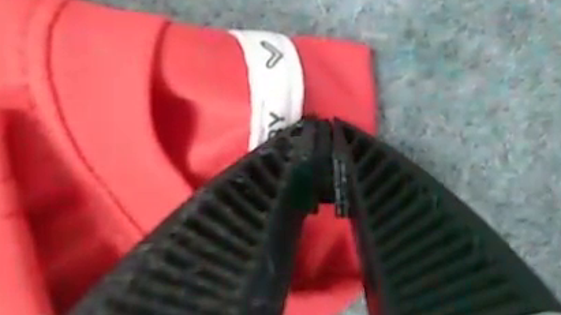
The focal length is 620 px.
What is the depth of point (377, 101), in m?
0.13
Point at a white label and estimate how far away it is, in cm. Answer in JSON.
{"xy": [272, 85], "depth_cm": 12.2}
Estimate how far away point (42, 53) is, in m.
0.12
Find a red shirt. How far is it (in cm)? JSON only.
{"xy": [98, 93], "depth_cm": 12.1}
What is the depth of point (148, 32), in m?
0.12
